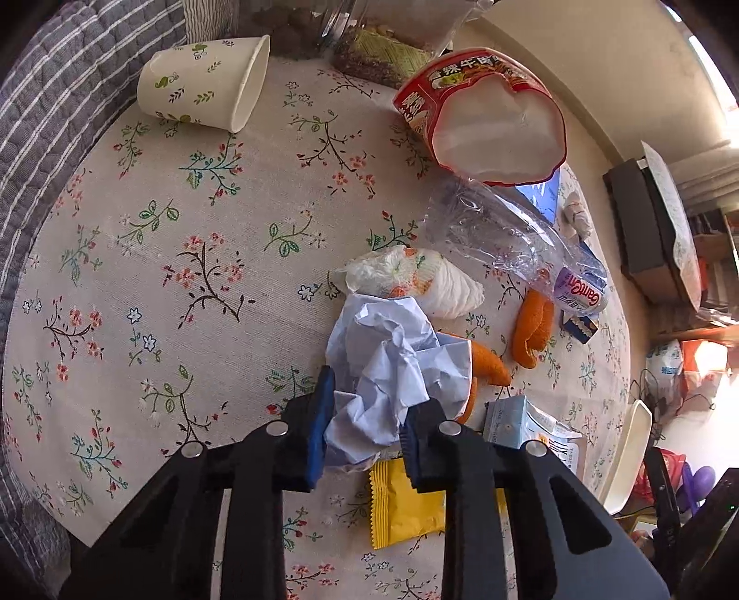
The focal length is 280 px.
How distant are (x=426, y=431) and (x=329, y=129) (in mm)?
193

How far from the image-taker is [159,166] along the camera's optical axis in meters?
0.132

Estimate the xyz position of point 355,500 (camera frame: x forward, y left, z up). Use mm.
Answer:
(145, 5, -120)

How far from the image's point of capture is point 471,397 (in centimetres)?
15.7

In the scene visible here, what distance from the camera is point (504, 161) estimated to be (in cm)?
14.9

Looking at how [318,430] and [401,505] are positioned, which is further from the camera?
[401,505]

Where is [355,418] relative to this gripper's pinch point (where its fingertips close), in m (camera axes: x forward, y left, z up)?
(-0.039, 0.003, -0.004)

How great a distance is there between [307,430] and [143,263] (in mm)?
133

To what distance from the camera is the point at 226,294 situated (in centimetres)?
14.0

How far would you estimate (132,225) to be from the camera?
0.124 meters

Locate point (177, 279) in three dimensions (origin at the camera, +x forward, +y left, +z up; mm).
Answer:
(132, 103, 15)

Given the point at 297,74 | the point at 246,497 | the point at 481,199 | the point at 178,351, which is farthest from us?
the point at 297,74

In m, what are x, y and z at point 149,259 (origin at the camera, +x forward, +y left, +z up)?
(0.127, 0.122, 0.026)

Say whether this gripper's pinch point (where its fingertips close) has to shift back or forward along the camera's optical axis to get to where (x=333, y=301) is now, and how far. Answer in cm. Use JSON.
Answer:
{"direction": "forward", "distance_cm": 2.9}

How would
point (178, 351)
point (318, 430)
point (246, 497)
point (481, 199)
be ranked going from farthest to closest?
point (481, 199)
point (178, 351)
point (318, 430)
point (246, 497)

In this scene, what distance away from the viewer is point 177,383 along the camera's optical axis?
0.407 ft

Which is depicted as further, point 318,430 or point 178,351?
point 178,351

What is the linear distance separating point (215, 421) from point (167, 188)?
14.1 centimetres

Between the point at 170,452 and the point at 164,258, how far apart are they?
4.30 inches

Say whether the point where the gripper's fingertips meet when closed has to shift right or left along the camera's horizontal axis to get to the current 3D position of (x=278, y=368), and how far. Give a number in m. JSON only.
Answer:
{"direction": "left", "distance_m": 0.045}

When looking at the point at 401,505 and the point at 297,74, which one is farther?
the point at 297,74

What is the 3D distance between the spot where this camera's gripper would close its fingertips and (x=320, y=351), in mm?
34

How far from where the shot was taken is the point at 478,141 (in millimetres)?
140

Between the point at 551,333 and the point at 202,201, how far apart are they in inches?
11.39

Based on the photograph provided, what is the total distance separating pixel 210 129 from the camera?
146 mm

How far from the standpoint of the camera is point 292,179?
0.161 metres

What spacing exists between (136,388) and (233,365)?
0.204 feet
